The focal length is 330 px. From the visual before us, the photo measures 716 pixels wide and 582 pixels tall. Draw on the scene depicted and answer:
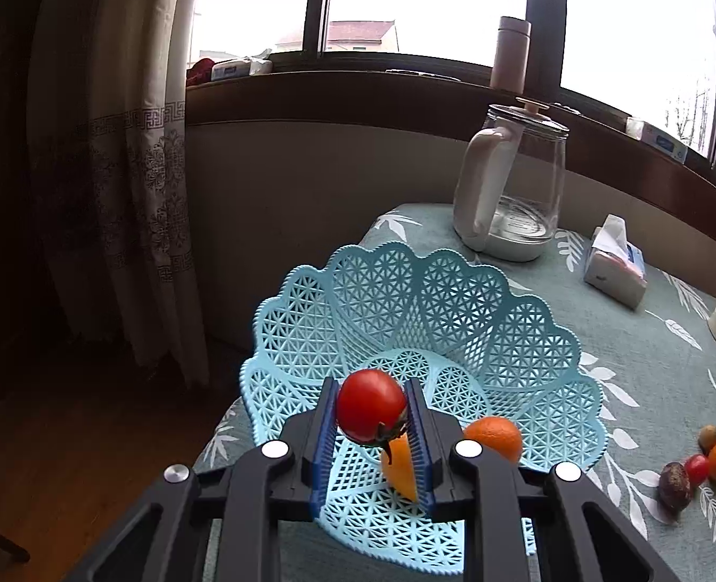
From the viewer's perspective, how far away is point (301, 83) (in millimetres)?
585

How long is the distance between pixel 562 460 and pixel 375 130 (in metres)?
0.616

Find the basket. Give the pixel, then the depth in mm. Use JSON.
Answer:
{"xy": [426, 298], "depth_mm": 253}

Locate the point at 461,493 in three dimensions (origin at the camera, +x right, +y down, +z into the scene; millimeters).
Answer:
(23, 45, 61)

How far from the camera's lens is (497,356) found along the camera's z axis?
23.0cm

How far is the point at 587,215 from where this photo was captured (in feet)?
1.715

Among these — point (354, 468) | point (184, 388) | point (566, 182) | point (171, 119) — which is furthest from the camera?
point (184, 388)

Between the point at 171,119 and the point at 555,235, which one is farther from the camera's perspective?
the point at 171,119

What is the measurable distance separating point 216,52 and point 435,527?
109.5 centimetres

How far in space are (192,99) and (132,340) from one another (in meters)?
0.797

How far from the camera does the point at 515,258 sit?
15.49 inches

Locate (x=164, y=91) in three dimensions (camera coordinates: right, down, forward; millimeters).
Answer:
(-451, -466, 560)

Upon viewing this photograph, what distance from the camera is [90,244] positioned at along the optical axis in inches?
34.54

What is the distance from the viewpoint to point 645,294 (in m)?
0.357

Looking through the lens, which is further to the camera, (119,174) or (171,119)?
(119,174)

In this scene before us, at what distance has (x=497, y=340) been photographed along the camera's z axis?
23.5 cm

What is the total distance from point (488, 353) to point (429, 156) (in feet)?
1.532

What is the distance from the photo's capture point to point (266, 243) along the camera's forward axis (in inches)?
32.33
